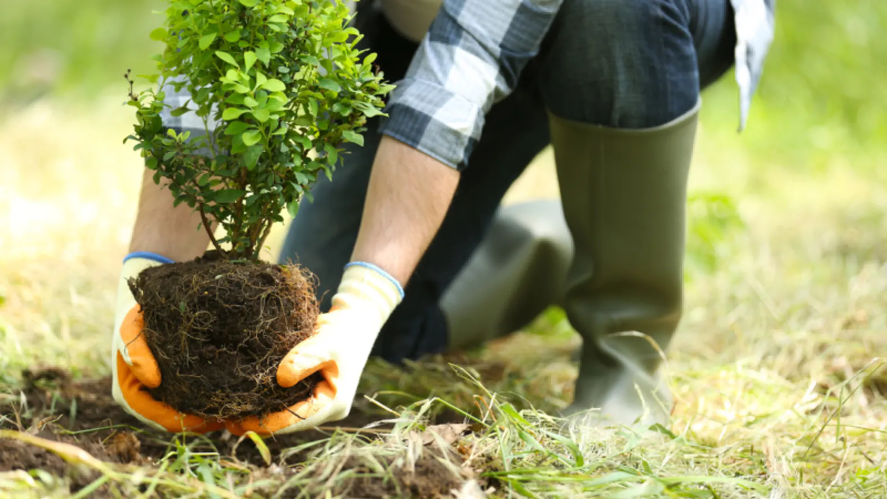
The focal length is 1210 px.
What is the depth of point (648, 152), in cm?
144.7
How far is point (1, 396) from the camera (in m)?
1.382
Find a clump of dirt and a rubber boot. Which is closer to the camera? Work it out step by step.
Clump of dirt: pixel (225, 334), depth: about 123.7 cm
Rubber boot: pixel (623, 259), depth: about 151.4 cm
Compare the depths: 123.7 < 151.4
Answer: clump of dirt
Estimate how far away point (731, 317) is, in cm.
198.0
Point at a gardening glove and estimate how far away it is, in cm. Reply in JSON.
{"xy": [334, 352], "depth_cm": 125.3}
